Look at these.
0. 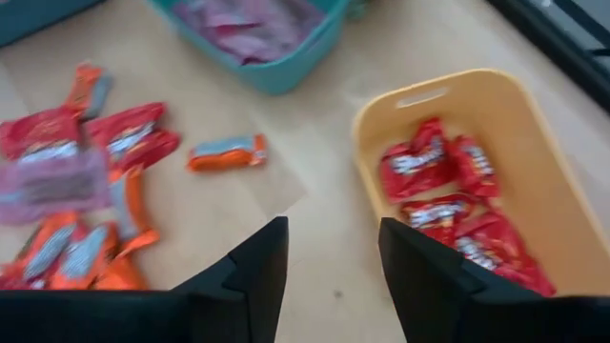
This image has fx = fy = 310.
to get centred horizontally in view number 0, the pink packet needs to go right.
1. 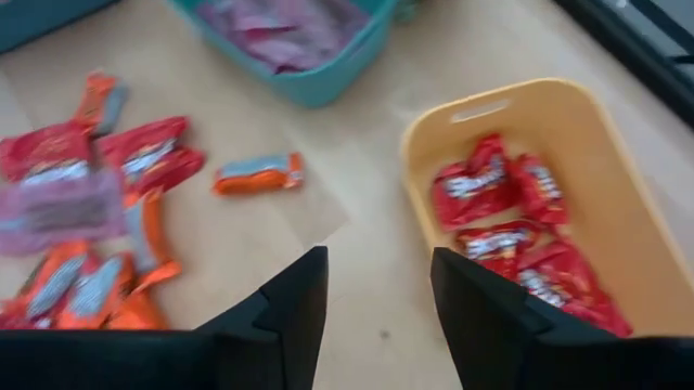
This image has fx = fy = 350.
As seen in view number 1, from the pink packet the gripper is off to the right.
